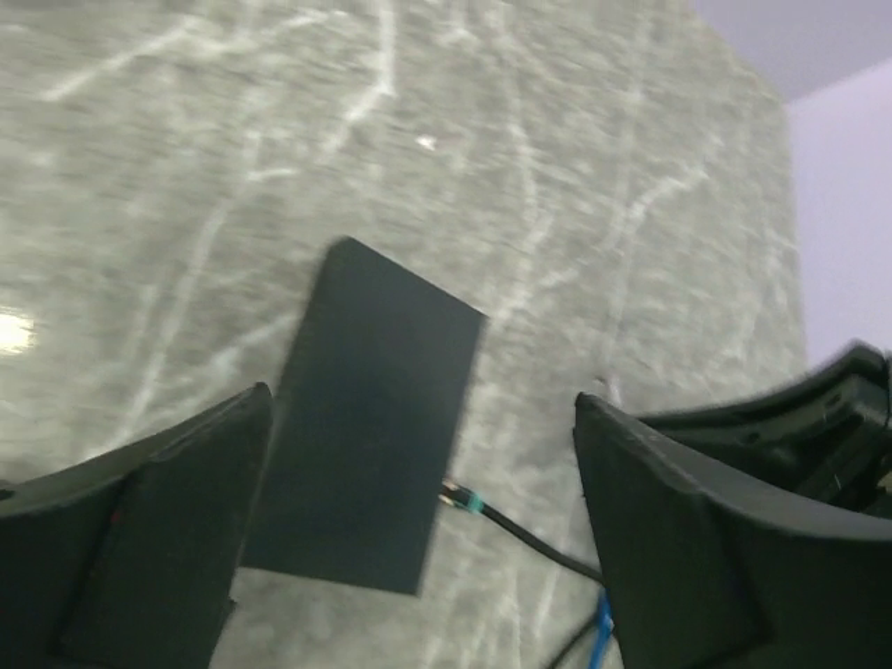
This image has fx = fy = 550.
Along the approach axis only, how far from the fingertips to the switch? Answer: Around 0.053 meters.
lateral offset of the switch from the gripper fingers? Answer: Left by 0.031 meters.
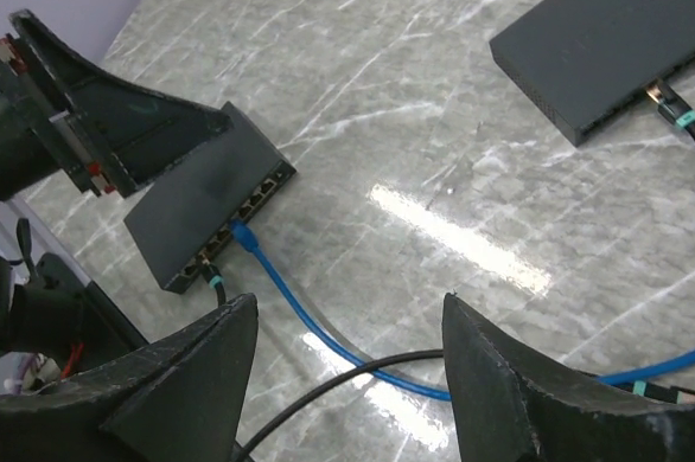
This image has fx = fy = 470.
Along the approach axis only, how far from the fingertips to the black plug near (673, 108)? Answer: Around 0.169 meters.
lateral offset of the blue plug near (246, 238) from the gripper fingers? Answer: Left by 0.095 meters.
